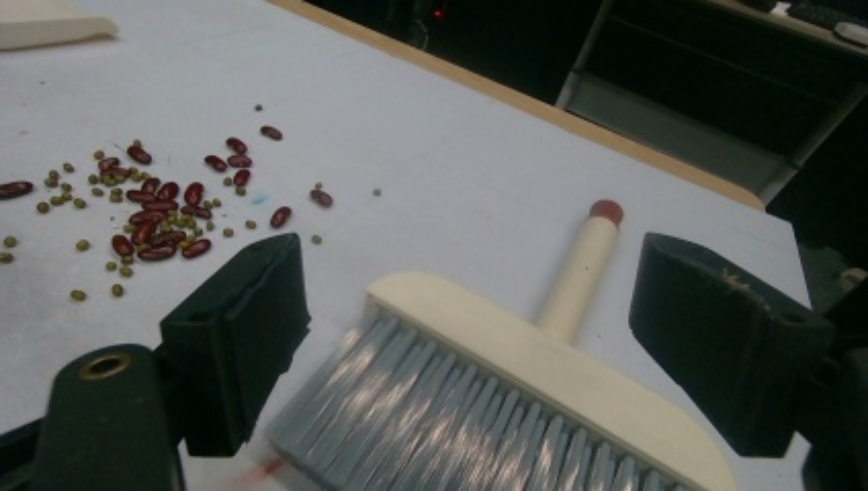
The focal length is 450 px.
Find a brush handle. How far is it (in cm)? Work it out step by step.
Location: (566, 307)
Edge pixels: (567, 262), (601, 277)
Span in pixels = sqrt((601 - 567)^2 + (277 - 262)^2) = 37 px
Physical span: about 2.1 cm
Distance = focal length * physical span / span in pixels = 450 * 2.1 / 37 = 25.5 cm
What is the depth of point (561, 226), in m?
0.31
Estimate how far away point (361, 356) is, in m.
0.19
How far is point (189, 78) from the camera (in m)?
0.34
